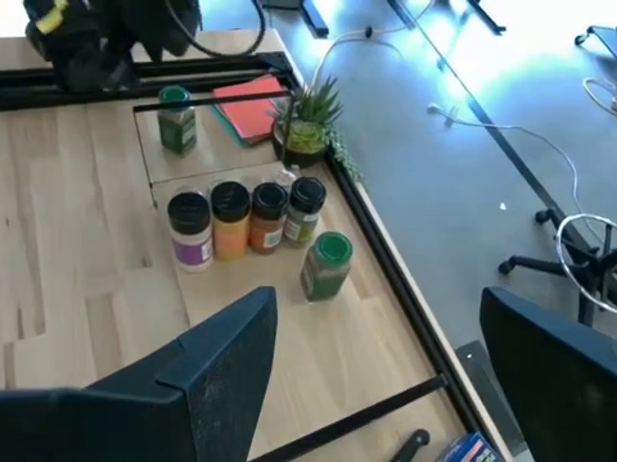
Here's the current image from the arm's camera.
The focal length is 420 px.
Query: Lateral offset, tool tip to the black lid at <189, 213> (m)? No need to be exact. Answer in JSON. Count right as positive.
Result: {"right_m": -0.18}
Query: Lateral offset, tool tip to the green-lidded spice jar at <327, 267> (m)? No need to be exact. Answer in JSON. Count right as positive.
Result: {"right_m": -0.03}
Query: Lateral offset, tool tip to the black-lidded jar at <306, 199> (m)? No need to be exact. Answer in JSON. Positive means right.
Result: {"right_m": -0.06}
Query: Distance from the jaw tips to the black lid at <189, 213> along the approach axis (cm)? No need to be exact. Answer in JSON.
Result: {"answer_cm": 33}
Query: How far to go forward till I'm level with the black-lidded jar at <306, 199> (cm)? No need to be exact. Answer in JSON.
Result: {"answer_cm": 39}
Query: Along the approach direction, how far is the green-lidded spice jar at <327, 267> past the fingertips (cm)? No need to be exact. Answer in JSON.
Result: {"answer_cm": 33}
